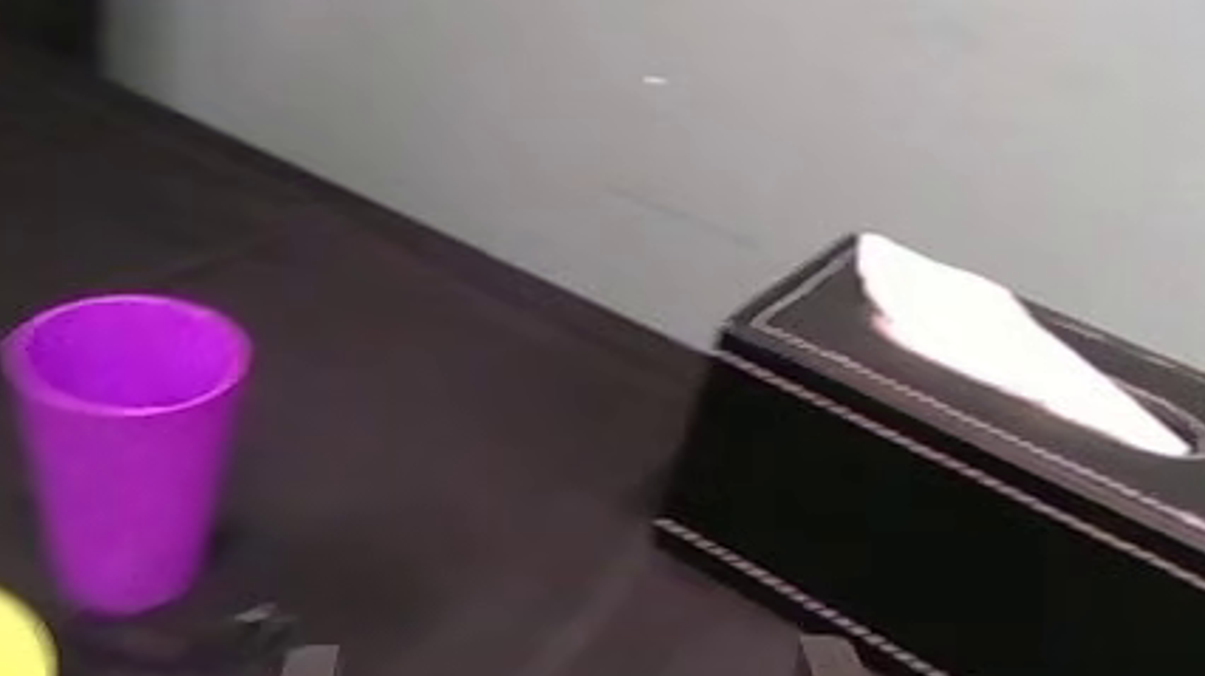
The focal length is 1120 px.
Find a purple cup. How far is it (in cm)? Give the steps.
Position in the image: (125, 383)
Edges: (111, 297), (183, 589)
Apparent span = √((183 - 111)² + (589 - 297)²) = 301 px
Physical span ≈ 9.3 cm
Distance from the camera = focal length × physical span / apparent span = 1120 × 9.3 / 301 = 34.6 cm
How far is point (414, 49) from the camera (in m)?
0.92
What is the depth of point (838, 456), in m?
0.36
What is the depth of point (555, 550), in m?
0.40
